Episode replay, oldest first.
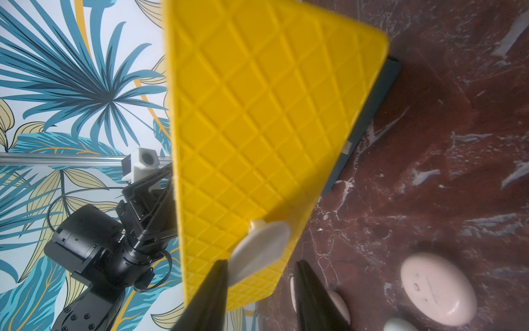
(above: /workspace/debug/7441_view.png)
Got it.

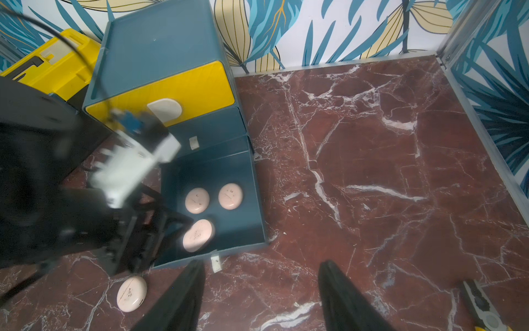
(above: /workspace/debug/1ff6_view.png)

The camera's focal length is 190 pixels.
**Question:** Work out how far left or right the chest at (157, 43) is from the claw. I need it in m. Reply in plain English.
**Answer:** About 0.154 m left, I think.

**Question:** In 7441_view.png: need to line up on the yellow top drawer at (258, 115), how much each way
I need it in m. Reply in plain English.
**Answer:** Go 0.001 m left and 0.073 m up.

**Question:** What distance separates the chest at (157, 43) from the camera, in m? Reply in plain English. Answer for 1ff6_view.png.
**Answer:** About 0.276 m from the camera.

